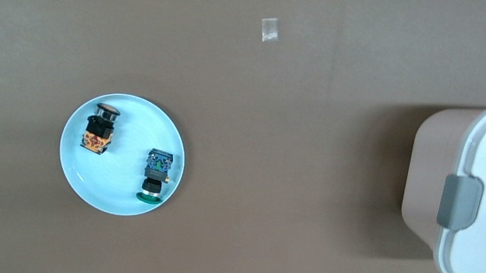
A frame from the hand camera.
Is the light blue plate's width bigger than 0.1 m?
[A] Yes
[B] No
A
Tell me the distance from the viewpoint to the light blue plate.
[A] 2.965 m
[B] 1.678 m
[C] 0.538 m
[D] 0.950 m
C
